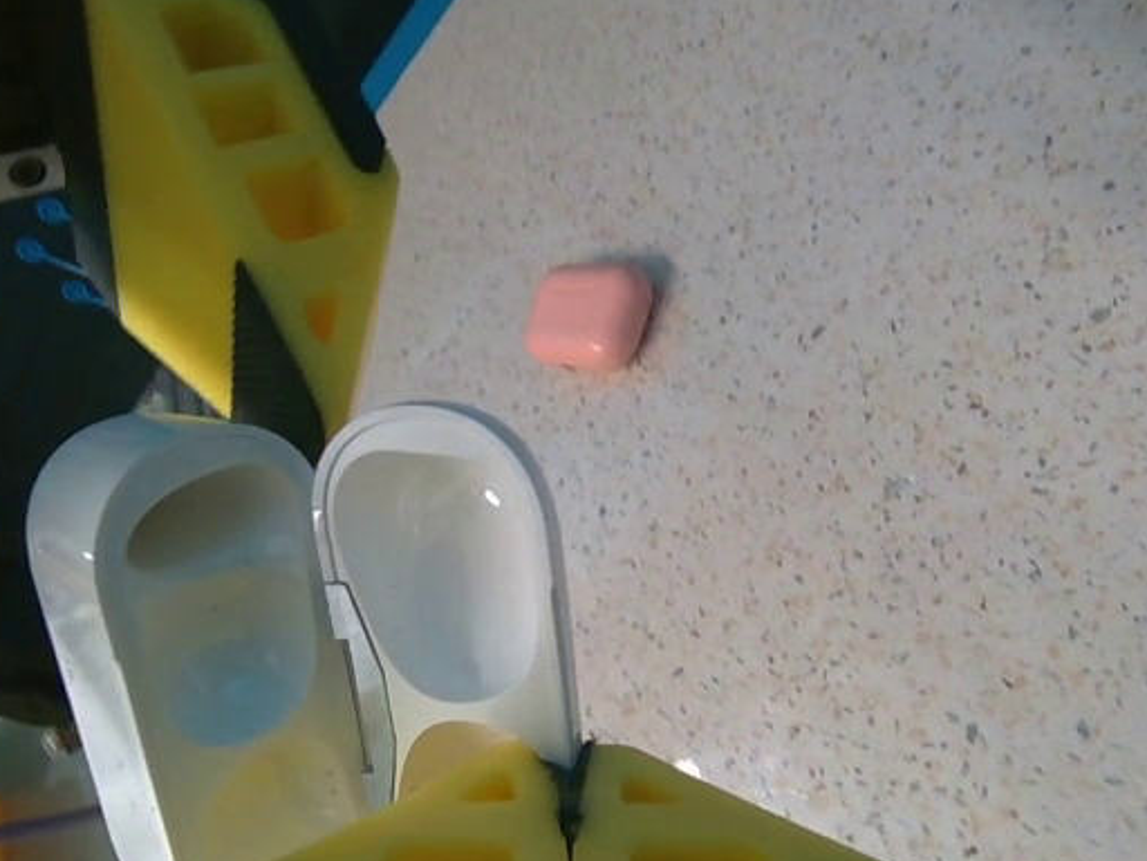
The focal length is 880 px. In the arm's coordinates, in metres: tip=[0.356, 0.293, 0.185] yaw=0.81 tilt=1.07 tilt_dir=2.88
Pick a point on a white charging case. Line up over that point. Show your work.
White charging case: pixel (435, 572)
Spot straight below the gripper: (1046, 821)
Offset right in the picture ≈ 0.003 m
Offset up in the picture ≈ 0.019 m
Picture right, in the arm's axes = (cos(yaw), sin(yaw)) = (cos(0.81), sin(0.81)) = (0.689, 0.724)
Picture up, in the arm's axes = (-sin(yaw), cos(yaw)) = (-0.724, 0.689)
Move = offset right × picture right + offset up × picture up = 0.003 × (0.689, 0.724) + 0.019 × (-0.724, 0.689) = (-0.012, 0.015) m
Goal = tip + move = (0.356, 0.293) + (-0.012, 0.015) = (0.344, 0.308) m
Distance to move = √((-0.012)² + 0.015²) = 0.019 m
Already lined up (within 0.02 m)? 0.019 < 0.02, so yes
